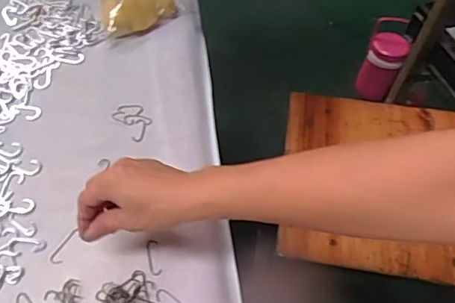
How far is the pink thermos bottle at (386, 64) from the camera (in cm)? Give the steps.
Edge pixels: (399, 17), (370, 100)
Physical size ≈ 27.5 cm
Size in pixels = √((399 − 370)² + (100 − 17)²) = 88 px
Focal length ≈ 490 px
Depth = focal length × physical size ÷ size in pixels = 490 × 27.5 ÷ 88 = 153.1 cm
